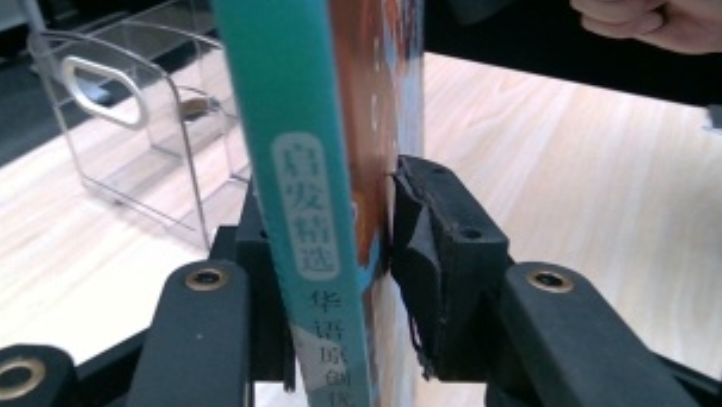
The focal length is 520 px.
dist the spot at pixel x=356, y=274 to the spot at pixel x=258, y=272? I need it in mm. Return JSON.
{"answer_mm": 20}
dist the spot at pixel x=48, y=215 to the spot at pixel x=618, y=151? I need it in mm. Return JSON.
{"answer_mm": 487}
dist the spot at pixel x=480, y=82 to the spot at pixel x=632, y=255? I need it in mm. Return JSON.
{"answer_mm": 268}
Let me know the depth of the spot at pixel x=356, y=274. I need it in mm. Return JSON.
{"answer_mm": 67}
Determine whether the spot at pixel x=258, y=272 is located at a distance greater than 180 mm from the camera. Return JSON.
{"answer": false}
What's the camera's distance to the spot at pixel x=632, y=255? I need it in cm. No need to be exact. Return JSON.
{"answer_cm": 38}
